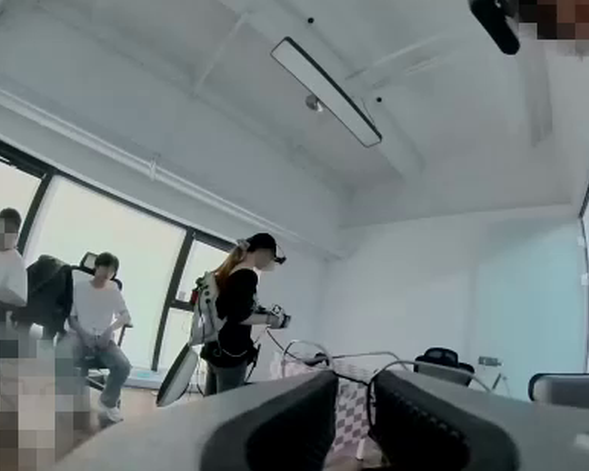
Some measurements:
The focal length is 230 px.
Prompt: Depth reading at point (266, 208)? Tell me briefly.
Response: The z-distance from the camera to point (266, 208) is 3.19 meters.

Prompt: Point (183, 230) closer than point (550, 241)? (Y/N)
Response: N.

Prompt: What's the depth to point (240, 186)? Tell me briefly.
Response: The depth at point (240, 186) is 2.99 meters.

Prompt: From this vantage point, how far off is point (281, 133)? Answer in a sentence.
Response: Seen from the camera, point (281, 133) lies at a depth of 3.25 meters.

